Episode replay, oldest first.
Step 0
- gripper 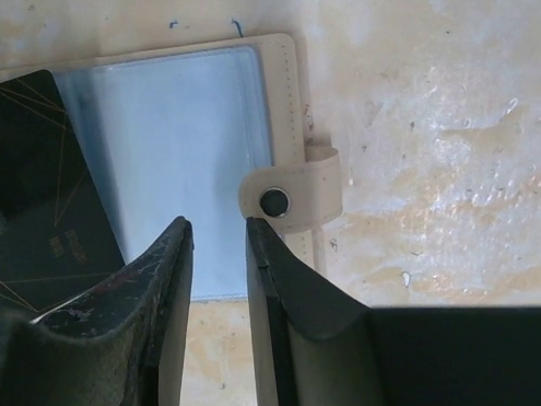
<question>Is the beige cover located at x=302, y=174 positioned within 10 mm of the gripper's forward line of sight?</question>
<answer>no</answer>
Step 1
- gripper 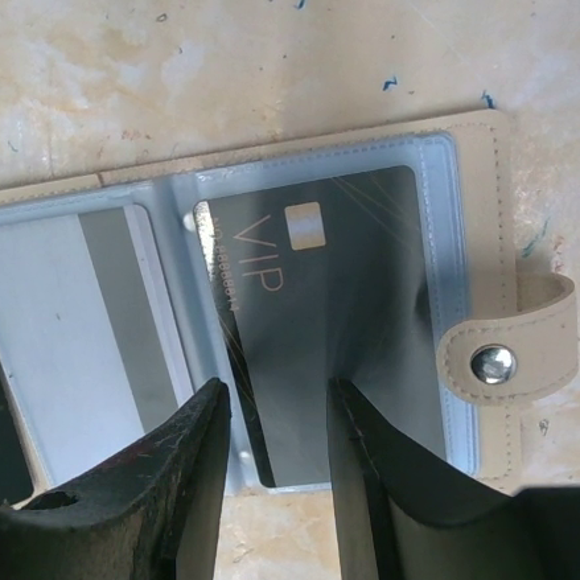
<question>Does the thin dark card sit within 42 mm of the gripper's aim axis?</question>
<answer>yes</answer>
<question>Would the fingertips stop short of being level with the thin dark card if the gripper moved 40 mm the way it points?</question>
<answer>no</answer>
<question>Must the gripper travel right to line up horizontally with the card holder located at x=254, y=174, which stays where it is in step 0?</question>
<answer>yes</answer>
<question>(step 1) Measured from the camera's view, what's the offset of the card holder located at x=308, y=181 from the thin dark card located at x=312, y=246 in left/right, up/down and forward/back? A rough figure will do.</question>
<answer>1 mm left / 16 mm up / 6 mm back</answer>
